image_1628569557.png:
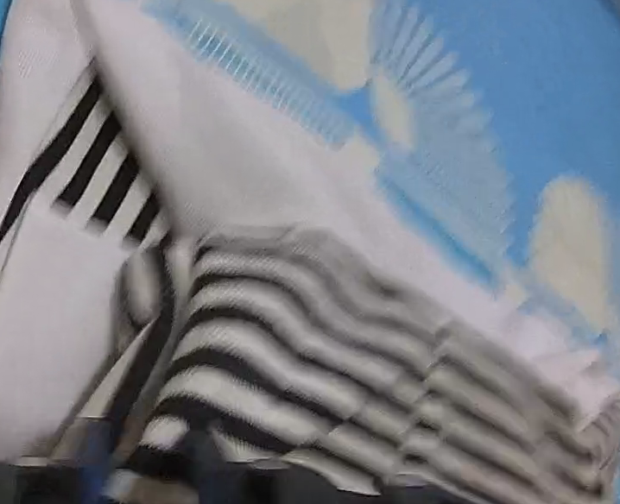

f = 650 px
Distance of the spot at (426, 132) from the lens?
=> 0.394 m
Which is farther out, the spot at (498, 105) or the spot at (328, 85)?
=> The spot at (498, 105)
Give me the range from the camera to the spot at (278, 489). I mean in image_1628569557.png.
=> 0.097 m
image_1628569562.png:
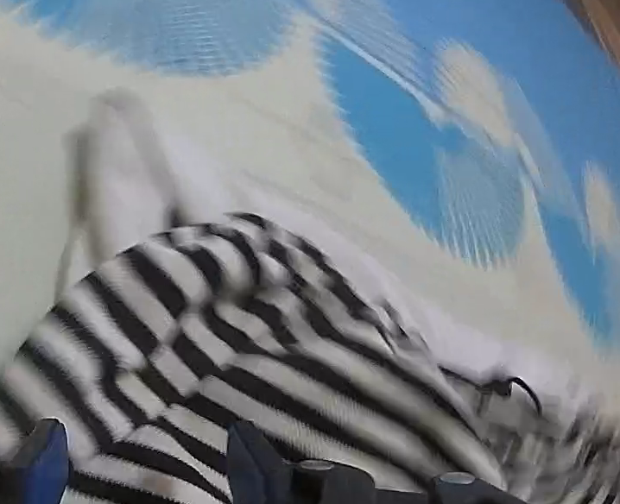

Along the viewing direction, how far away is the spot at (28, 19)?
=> 0.305 m
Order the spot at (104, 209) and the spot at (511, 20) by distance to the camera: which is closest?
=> The spot at (104, 209)
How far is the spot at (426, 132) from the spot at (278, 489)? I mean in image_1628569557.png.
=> 0.326 m
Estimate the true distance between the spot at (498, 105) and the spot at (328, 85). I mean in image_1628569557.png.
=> 0.187 m
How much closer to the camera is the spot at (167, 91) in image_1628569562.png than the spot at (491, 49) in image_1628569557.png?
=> 0.143 m
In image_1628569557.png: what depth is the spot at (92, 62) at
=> 0.222 m
